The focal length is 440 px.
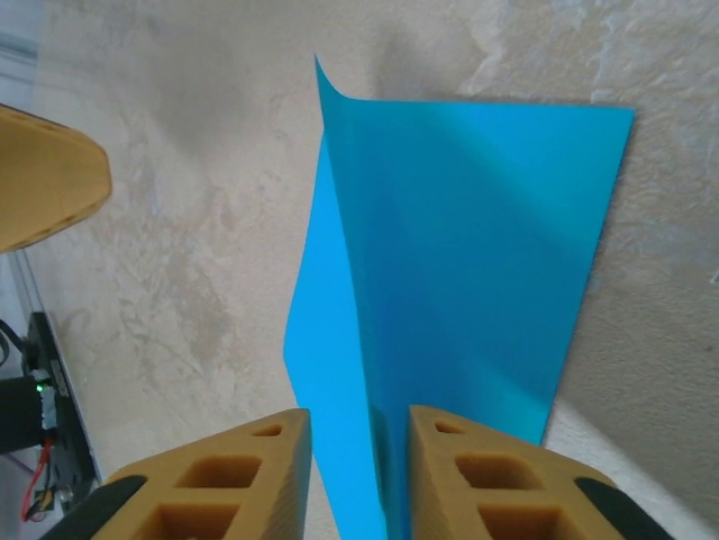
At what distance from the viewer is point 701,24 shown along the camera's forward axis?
0.084 m

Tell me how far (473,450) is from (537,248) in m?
0.053

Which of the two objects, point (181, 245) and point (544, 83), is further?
point (181, 245)

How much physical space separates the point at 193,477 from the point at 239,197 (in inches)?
5.66

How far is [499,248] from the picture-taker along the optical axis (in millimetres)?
111

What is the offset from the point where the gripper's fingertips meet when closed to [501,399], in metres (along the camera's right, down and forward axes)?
(0.036, 0.000, 0.018)

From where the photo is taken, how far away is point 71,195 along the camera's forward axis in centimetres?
15.6

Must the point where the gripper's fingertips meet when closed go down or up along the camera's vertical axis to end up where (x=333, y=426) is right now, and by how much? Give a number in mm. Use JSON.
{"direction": "down", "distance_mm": 22}

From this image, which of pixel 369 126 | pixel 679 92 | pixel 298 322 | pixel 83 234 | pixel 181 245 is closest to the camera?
pixel 679 92

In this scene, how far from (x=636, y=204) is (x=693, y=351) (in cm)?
3.1

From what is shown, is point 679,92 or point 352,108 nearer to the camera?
point 679,92

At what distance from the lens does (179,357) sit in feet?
0.781

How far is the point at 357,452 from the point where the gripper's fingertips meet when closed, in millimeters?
61

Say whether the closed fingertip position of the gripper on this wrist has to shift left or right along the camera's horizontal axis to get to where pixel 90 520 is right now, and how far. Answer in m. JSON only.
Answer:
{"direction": "left", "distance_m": 0.034}

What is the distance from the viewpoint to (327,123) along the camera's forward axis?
143mm

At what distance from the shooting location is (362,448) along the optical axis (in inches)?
5.75

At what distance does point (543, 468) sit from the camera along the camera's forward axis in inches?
2.59

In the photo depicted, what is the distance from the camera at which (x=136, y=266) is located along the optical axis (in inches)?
10.92

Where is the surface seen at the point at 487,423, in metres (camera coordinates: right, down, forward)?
(0.034, 0.041, 0.115)

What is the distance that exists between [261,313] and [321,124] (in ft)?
0.263

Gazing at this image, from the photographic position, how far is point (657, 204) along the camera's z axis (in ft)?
0.293

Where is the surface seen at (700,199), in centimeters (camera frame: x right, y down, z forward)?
(6.6, -1.3, 8.5)

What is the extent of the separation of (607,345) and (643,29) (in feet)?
0.218

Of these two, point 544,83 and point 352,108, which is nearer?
point 544,83

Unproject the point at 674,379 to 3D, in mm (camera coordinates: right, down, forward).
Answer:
(64, 22, 88)

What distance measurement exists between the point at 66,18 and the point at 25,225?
0.325m

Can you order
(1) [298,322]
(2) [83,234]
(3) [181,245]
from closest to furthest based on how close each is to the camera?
(1) [298,322], (3) [181,245], (2) [83,234]
